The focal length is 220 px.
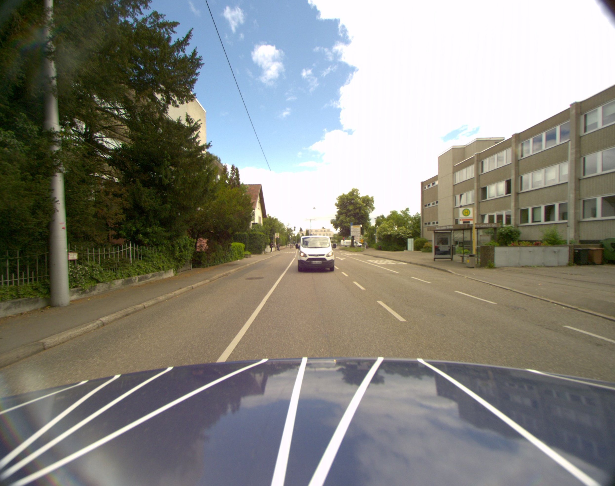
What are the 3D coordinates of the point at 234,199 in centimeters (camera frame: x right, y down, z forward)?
(-484, -288, 1490)

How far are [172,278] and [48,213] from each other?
557 centimetres

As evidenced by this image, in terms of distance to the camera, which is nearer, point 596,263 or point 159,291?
point 159,291

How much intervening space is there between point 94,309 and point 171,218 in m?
4.86

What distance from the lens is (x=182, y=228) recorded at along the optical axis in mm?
11624

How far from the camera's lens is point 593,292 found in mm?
6595

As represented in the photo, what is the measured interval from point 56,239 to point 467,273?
14742 mm

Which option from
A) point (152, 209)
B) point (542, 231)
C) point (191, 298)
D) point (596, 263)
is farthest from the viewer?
point (542, 231)

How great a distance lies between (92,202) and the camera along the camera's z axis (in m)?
6.18

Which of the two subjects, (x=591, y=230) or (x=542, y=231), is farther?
(x=542, y=231)

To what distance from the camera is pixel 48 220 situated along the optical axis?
4.98 m

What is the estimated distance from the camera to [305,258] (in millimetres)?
11673

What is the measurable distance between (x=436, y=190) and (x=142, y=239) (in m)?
39.8

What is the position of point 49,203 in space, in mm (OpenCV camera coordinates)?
(-5915, -900, 5076)

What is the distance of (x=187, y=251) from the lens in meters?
11.1

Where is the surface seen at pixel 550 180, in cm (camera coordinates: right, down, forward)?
(2364, -611, 2220)

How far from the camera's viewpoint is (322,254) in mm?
12098

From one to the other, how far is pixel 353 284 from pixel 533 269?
29.5 ft

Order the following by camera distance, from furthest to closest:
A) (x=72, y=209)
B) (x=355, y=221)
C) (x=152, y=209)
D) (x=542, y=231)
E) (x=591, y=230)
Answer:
1. (x=355, y=221)
2. (x=542, y=231)
3. (x=591, y=230)
4. (x=152, y=209)
5. (x=72, y=209)

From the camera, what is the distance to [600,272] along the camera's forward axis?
936 cm

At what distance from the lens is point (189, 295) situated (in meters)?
7.74

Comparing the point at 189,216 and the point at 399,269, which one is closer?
the point at 189,216

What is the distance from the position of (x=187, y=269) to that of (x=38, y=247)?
664 cm
